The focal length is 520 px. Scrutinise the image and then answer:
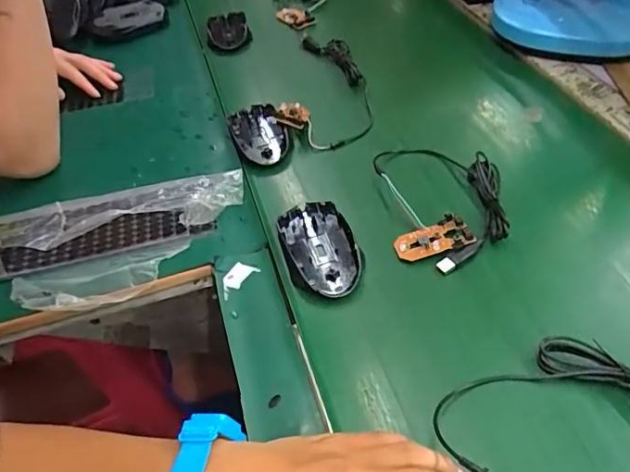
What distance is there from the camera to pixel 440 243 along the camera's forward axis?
456 millimetres

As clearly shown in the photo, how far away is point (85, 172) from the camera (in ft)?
1.96

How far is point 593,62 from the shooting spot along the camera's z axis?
0.66 m

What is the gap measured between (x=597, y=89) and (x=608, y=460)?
46.1 centimetres

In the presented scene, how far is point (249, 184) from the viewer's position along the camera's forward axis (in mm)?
554

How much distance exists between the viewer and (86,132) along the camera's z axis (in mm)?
644

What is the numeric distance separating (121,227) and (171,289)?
0.09 m

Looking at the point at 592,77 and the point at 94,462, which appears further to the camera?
the point at 592,77

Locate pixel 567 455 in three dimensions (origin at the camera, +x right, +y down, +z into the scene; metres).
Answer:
(0.166, 0.145, 0.332)

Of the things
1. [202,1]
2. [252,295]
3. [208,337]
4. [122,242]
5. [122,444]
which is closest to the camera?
[122,444]

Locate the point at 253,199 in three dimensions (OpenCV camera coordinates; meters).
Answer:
(-0.063, -0.037, 0.531)

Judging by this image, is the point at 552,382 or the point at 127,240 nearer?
the point at 552,382

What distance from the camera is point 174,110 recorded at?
65.0 centimetres

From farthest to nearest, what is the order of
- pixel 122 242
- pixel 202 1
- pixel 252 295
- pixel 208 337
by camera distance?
pixel 202 1
pixel 208 337
pixel 122 242
pixel 252 295

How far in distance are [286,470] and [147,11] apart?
750 mm

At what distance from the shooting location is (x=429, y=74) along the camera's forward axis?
811 millimetres

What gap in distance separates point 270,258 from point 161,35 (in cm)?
51.4

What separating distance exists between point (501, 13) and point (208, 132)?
1.422 ft

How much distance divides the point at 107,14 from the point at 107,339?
53.8 centimetres

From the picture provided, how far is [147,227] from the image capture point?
50.0 cm

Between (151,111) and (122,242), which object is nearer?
(122,242)

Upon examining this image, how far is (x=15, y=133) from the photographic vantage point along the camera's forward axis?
0.52m

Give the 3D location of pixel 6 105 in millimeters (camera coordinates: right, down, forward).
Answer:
(-285, -120, 491)
